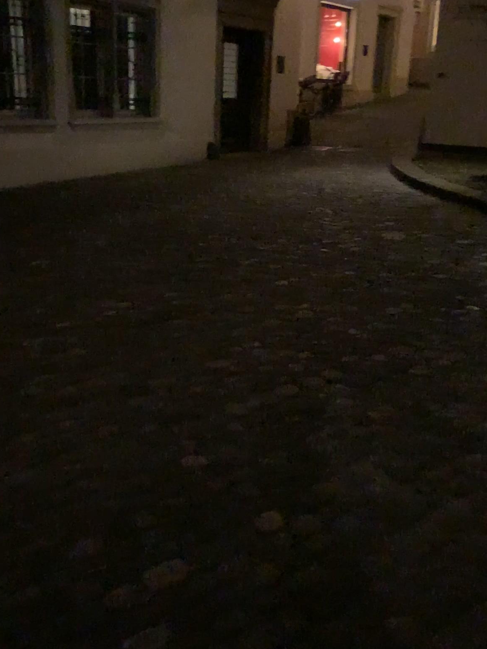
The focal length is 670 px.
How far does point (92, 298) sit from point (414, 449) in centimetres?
219

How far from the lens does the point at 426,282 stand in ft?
14.4

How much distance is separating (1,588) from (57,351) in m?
1.55

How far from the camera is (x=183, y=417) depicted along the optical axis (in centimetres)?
266

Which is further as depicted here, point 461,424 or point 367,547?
point 461,424

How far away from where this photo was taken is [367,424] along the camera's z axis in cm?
266

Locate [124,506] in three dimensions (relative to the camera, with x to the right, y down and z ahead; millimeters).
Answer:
(-379, 577, 2138)

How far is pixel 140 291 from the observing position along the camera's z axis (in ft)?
13.4

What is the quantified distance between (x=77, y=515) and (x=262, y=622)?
0.69 m

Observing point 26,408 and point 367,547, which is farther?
point 26,408

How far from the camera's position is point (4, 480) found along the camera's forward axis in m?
2.25

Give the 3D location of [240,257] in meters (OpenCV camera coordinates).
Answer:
(-0.02, -0.49, 4.89)

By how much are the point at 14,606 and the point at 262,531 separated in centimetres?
73

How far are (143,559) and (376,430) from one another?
1.09 m

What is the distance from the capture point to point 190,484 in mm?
2262

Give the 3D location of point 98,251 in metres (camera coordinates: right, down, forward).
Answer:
(-1.07, -0.54, 4.91)

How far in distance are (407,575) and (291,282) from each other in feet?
8.67

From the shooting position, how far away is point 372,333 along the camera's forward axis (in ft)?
11.6

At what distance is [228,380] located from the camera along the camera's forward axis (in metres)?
2.99

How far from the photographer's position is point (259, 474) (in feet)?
7.63
